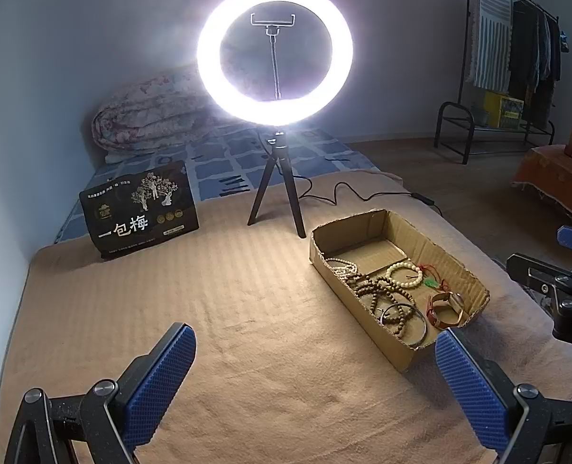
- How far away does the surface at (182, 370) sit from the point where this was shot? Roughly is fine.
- Approx. 9 centimetres
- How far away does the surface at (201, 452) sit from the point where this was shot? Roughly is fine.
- Approx. 25 centimetres
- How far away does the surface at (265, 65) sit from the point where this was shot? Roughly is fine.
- Approx. 43 centimetres
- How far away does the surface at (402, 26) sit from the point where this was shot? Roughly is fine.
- Approx. 151 centimetres
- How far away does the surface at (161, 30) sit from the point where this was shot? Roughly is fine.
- Approx. 108 centimetres
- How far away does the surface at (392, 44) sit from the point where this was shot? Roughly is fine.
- Approx. 159 centimetres
